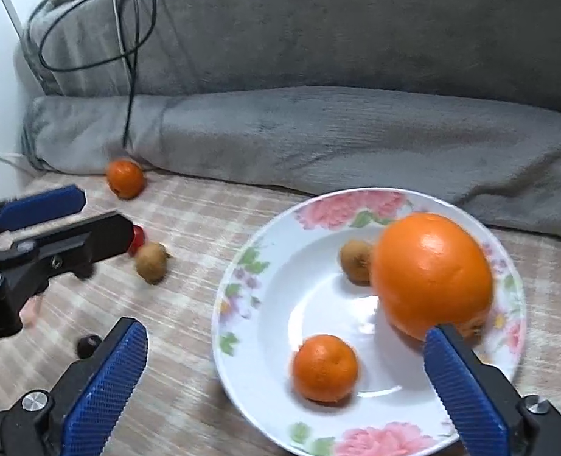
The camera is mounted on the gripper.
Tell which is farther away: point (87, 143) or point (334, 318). point (87, 143)
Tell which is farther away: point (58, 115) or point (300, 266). point (58, 115)
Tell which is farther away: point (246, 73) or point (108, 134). point (108, 134)
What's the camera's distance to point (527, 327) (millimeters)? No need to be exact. 194
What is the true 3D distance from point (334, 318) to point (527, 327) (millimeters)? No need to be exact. 127
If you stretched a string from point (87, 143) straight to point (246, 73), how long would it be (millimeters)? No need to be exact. 232
